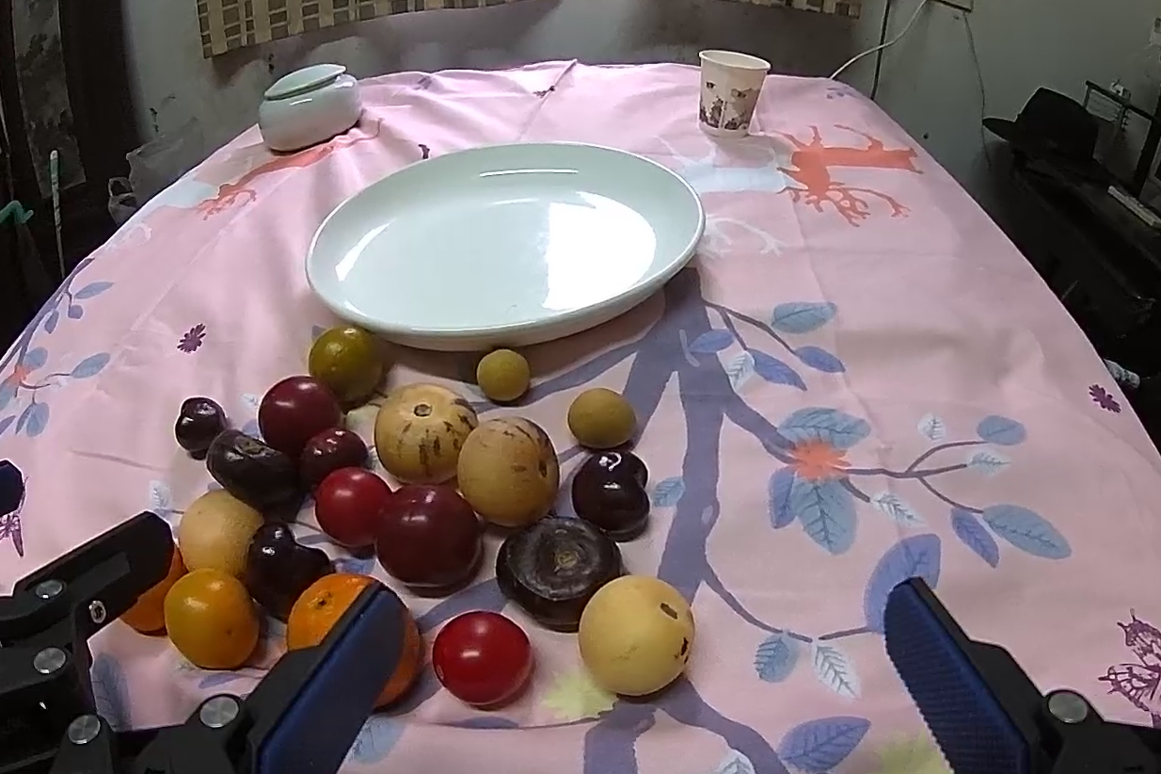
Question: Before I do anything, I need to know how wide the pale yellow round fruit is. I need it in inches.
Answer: Roughly 1.4 inches

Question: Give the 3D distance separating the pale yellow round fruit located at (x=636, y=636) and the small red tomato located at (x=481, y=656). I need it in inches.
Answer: Roughly 1.9 inches

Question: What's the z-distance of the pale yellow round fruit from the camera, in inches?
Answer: Roughly 6.5 inches

